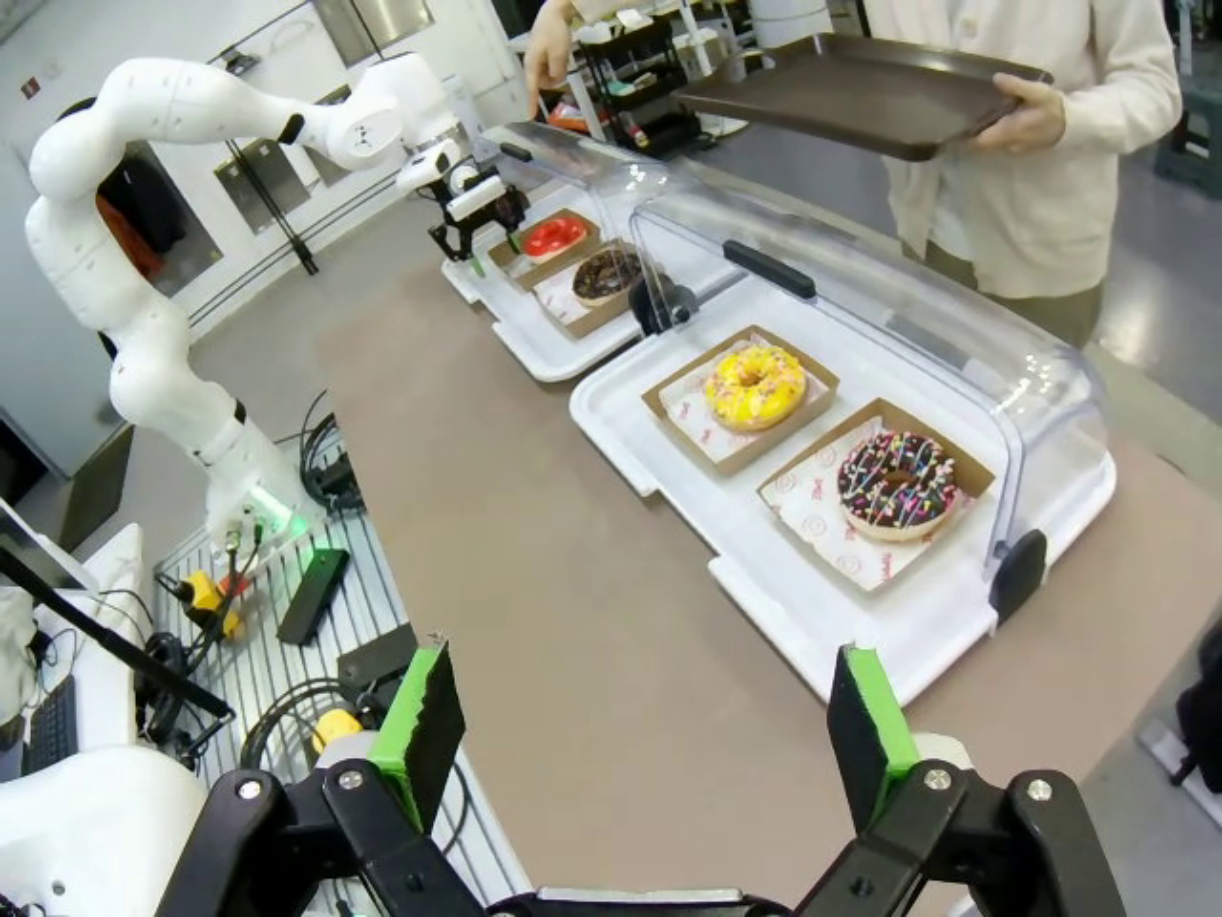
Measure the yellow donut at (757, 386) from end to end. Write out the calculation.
Physical size ~ 9.2 cm
Edges: (712, 410), (801, 365)
Size in pixels = sqrt((801 - 712)**2 + (410 - 365)**2) = 100 px
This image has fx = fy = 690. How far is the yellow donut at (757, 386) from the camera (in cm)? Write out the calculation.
Depth = focal length * physical size / size in pixels = 690 * 9.2 / 100 = 63.5 cm
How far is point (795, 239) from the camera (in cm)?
47.6
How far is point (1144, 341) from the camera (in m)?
1.544
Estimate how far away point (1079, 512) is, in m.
0.434
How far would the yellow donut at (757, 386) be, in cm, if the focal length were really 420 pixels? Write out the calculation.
Depth = focal length * physical size / size in pixels = 420 * 9.2 / 100 = 38.6 cm
